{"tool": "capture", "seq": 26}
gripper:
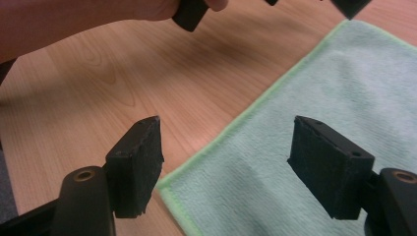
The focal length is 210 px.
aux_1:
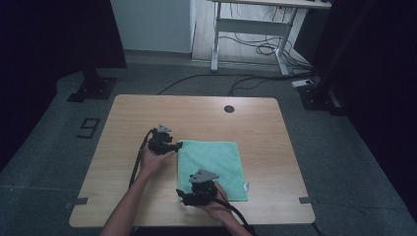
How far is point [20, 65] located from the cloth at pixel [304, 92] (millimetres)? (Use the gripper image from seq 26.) 294mm.
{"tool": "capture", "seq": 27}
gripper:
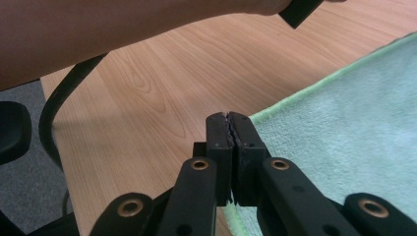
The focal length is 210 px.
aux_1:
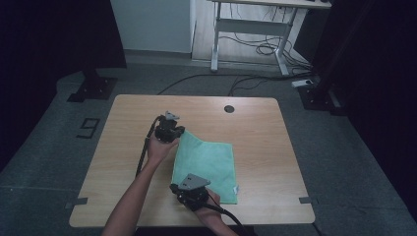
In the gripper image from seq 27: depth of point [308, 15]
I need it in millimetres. 153mm.
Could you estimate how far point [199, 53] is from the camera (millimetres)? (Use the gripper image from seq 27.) 286mm.
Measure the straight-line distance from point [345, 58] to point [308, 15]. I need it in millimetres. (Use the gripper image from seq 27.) 155mm.
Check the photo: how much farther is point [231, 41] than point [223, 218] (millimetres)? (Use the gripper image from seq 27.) 162mm.
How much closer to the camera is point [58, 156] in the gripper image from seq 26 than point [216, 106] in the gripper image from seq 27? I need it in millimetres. 60mm.
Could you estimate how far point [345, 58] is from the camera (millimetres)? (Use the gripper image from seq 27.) 270mm.
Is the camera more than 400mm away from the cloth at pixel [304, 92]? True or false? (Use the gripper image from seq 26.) False.
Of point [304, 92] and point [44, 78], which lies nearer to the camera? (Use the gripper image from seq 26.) Point [304, 92].
